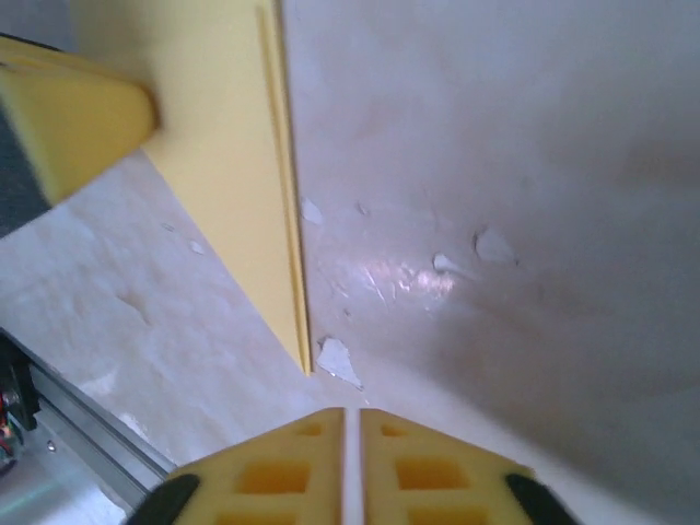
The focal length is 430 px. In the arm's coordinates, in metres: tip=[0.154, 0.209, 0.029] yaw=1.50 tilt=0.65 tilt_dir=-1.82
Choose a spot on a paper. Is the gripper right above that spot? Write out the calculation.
Paper: pixel (223, 164)
Going straight down, the gripper lands at: (404, 381)
Gap right in the picture ~ -0.063 m
Gap up in the picture ~ 0.051 m
Picture right, in the arm's axes = (cos(yaw), sin(yaw)) = (cos(1.50), sin(1.50)) = (0.071, 0.997)
Picture up, in the arm's axes = (-sin(yaw), cos(yaw)) = (-0.997, 0.071)
Move = gap right * picture right + gap up * picture up = -0.063 * (0.071, 0.997) + 0.051 * (-0.997, 0.071) = (-0.055, -0.059) m
New position = tip + move = (0.154, 0.209) + (-0.055, -0.059) = (0.099, 0.150) m
Distance to move = sqrt((-0.055)**2 + (-0.059)**2) = 0.081 m
Lined up (within 0.02 m)? 0.081 >= 0.02, so no
